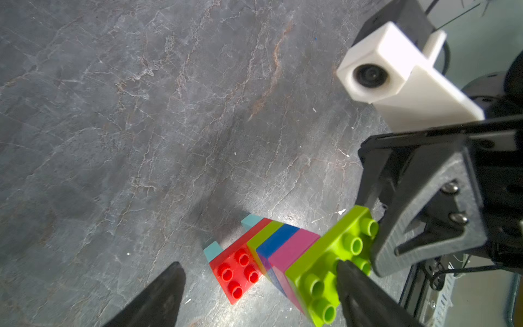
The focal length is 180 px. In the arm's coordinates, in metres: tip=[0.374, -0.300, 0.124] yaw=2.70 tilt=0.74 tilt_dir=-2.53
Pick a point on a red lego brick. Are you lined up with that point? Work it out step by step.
Red lego brick: at (235, 268)
Going straight down, the gripper lands at: (216, 230)
Offset right in the image ≈ 0.008 m
Offset up in the image ≈ -0.023 m
Image right, in the arm's axes = (cos(yaw), sin(yaw)) = (cos(2.70), sin(2.70)) = (-0.904, 0.427)
Image up, in the arm's axes = (-sin(yaw), cos(yaw)) = (-0.427, -0.904)
Move = offset right * image right + offset up * image up = 0.008 * (-0.904, 0.427) + (-0.023) * (-0.427, -0.904) = (0.003, 0.024) m
Target = tip + move = (0.374, -0.300) + (0.003, 0.024) = (0.377, -0.276) m
Length of the move = sqrt(0.003^2 + 0.024^2) = 0.024 m
Lined up (within 0.02 m)? 0.024 >= 0.02, so no
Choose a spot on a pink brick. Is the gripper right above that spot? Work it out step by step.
Pink brick: at (286, 253)
Going straight down, the gripper lands at: (216, 230)
Offset right in the image ≈ 0.029 m
Offset up in the image ≈ -0.002 m
Image right, in the arm's axes = (cos(yaw), sin(yaw)) = (cos(2.70), sin(2.70)) = (-0.904, 0.427)
Image up, in the arm's axes = (-sin(yaw), cos(yaw)) = (-0.427, -0.904)
Move = offset right * image right + offset up * image up = 0.029 * (-0.904, 0.427) + (-0.002) * (-0.427, -0.904) = (-0.025, 0.014) m
Target = tip + move = (0.374, -0.300) + (-0.025, 0.014) = (0.349, -0.286) m
Length of the move = sqrt((-0.025)^2 + 0.014^2) = 0.029 m
Lined up (within 0.02 m)? 0.029 >= 0.02, so no
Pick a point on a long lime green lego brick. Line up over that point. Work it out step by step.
Long lime green lego brick: at (346, 243)
Going straight down, the gripper lands at: (216, 230)
Offset right in the image ≈ 0.050 m
Offset up in the image ≈ 0.008 m (measured parallel to the ground, though from here the point appears below the landing spot)
Image right, in the arm's axes = (cos(yaw), sin(yaw)) = (cos(2.70), sin(2.70)) = (-0.904, 0.427)
Image up, in the arm's axes = (-sin(yaw), cos(yaw)) = (-0.427, -0.904)
Move = offset right * image right + offset up * image up = 0.050 * (-0.904, 0.427) + 0.008 * (-0.427, -0.904) = (-0.049, 0.014) m
Target = tip + move = (0.374, -0.300) + (-0.049, 0.014) = (0.325, -0.286) m
Length of the move = sqrt((-0.049)^2 + 0.014^2) = 0.051 m
Lined up before the move (within 0.02 m)? 0.051 >= 0.02, so no
